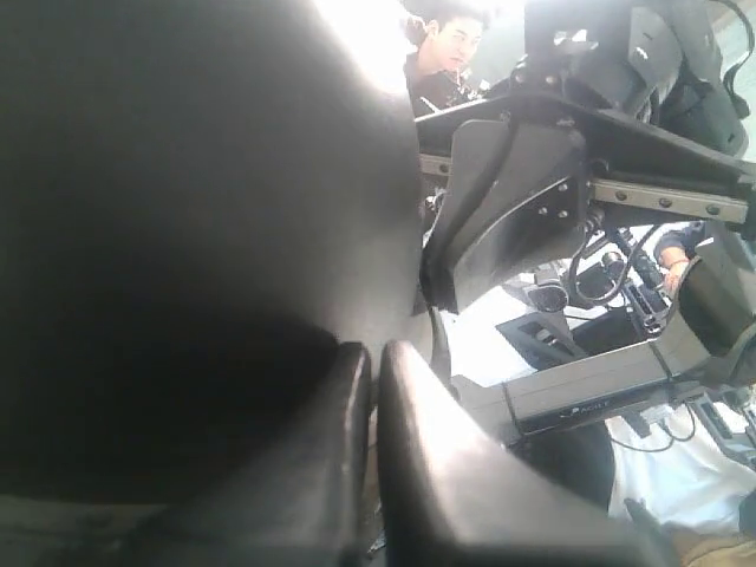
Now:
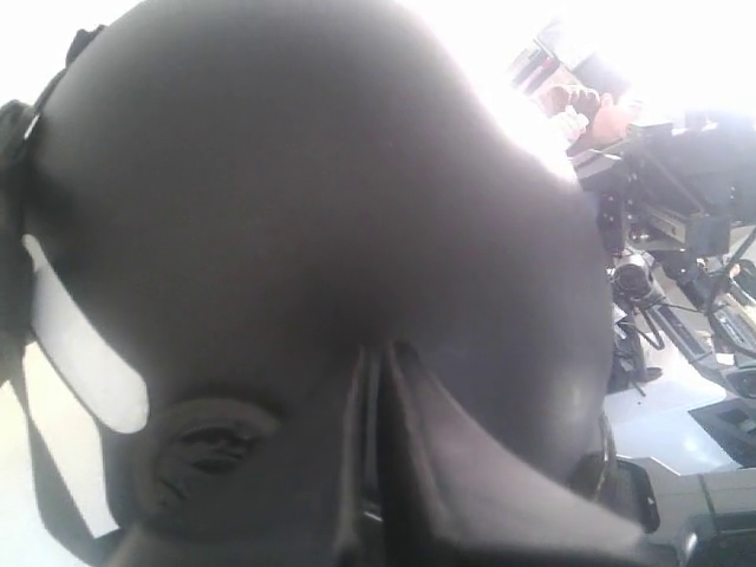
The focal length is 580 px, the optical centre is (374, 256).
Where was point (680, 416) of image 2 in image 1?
[488, 330]
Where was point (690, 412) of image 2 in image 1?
[496, 327]
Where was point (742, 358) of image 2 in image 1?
[541, 277]
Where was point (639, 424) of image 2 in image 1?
[453, 340]
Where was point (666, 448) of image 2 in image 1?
[476, 360]
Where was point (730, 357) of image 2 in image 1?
[531, 276]
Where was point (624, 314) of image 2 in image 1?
hidden
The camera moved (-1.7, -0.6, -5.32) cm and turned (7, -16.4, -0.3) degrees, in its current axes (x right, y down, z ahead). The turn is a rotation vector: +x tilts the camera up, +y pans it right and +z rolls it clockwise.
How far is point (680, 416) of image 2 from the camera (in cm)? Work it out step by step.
In image 1: (488, 330)
Lens distortion: small
Corrected for the turn = (488, 330) rotated by (-7, 16.4, 0.3) degrees = (681, 417)
Disparity in x = 681 − 680 = 1 px, too small to triangulate
Estimated depth ≈ 118.0 cm
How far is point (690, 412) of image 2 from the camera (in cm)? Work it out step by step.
In image 1: (496, 327)
Lens distortion: small
Corrected for the turn = (496, 327) rotated by (-7, 16.4, 0.3) degrees = (691, 414)
Disparity in y = 414 − 412 = 2 px, too small to triangulate
Estimated depth ≈ 117.9 cm
